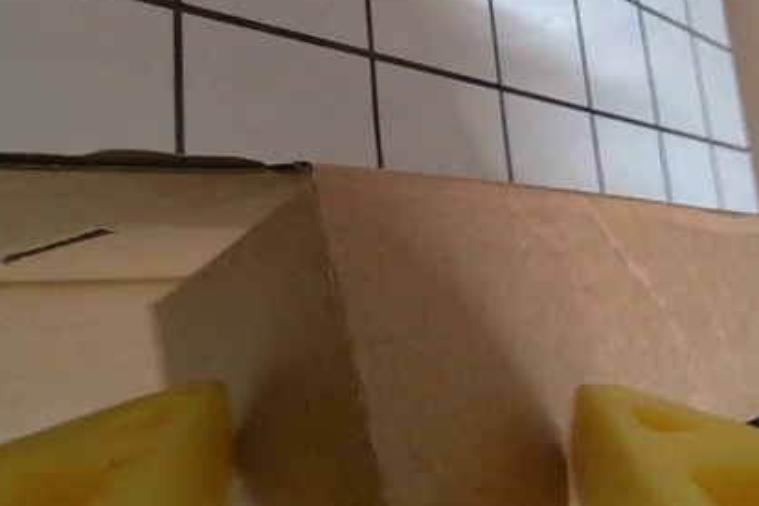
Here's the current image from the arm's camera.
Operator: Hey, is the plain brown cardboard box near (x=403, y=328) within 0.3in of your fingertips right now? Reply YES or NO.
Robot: NO.
